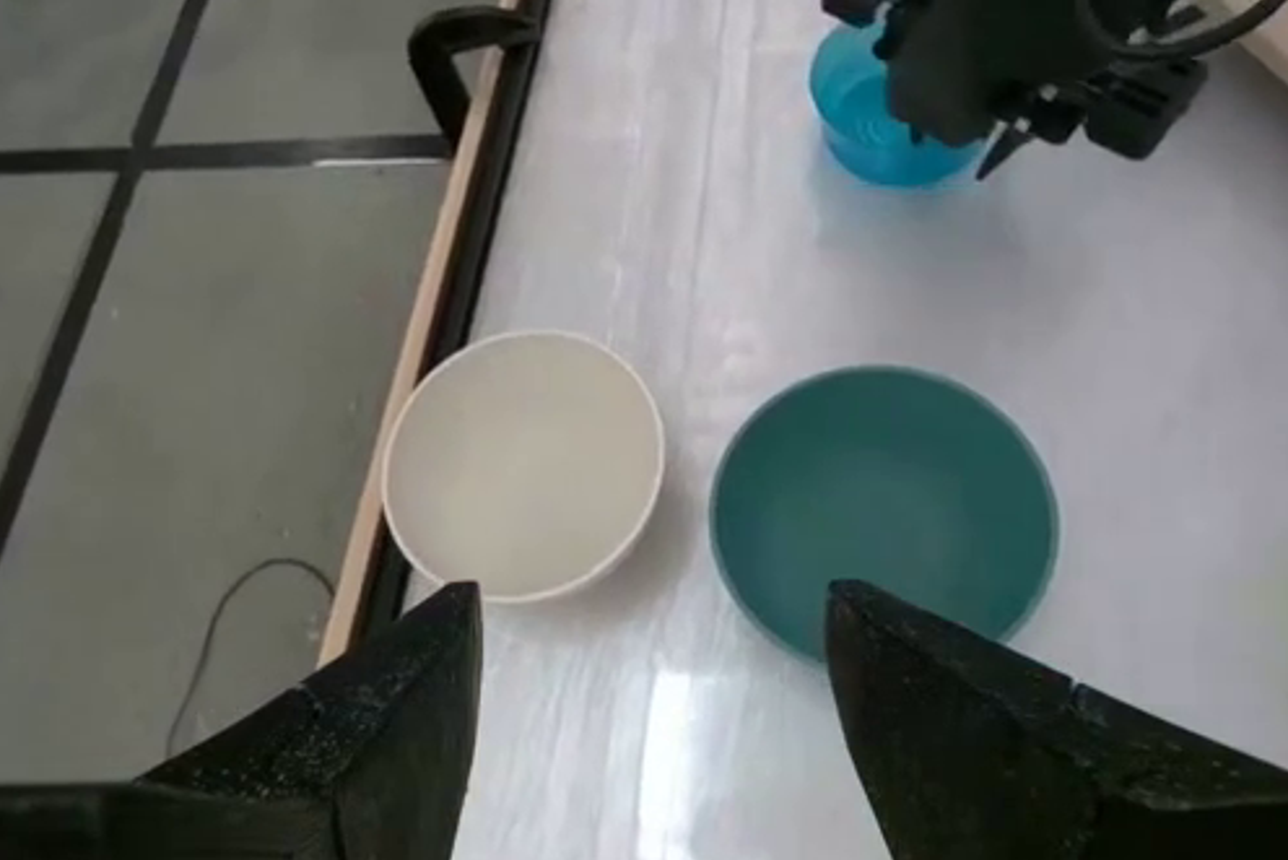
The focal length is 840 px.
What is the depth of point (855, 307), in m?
0.51
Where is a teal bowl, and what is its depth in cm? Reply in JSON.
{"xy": [884, 505], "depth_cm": 44.9}
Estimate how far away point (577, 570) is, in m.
0.46
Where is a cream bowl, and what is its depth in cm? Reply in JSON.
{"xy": [525, 466], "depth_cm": 49.4}
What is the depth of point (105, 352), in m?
1.90
